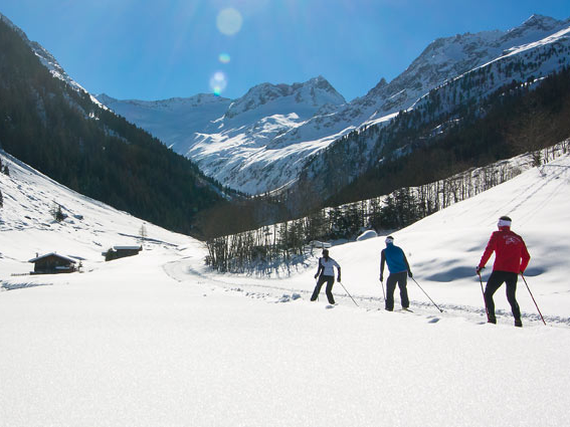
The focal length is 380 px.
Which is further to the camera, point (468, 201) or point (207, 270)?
point (207, 270)

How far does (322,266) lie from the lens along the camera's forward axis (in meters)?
13.3

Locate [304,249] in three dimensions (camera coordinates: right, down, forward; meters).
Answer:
(2.20, 4.30, 46.02)

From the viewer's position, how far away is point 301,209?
55.0m

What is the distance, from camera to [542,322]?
900 centimetres

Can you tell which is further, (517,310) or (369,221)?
(369,221)

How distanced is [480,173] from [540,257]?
65655mm

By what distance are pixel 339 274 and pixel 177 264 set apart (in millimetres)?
51615

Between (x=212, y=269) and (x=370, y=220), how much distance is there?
27015 millimetres

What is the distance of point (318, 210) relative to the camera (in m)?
51.3

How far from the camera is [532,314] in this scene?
10025 mm

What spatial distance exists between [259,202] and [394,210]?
22.6m

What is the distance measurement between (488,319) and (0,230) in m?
88.4

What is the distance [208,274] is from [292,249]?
10338 mm

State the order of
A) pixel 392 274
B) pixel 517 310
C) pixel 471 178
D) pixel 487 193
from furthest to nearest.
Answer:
1. pixel 471 178
2. pixel 487 193
3. pixel 392 274
4. pixel 517 310

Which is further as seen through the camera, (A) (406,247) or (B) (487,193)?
(B) (487,193)

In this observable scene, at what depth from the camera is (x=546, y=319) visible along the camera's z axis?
30.9ft

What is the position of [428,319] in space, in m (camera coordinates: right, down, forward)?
(2.74, 2.04, 7.57)

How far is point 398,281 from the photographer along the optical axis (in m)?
11.5

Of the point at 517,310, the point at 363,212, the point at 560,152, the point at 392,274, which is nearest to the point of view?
the point at 517,310

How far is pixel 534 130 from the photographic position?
4935 centimetres

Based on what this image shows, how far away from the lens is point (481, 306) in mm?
11842

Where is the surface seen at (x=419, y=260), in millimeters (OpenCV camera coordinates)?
(7340, 2592, 21636)
